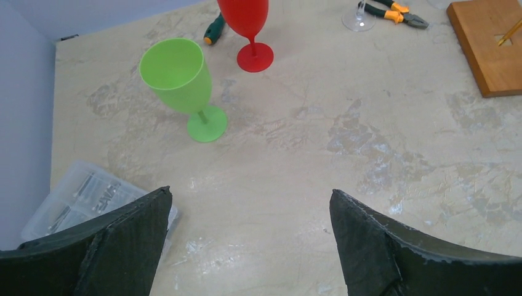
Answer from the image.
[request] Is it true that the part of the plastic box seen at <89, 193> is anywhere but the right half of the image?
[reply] Yes.
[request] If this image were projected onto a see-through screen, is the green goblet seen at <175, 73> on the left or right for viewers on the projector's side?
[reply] Left.
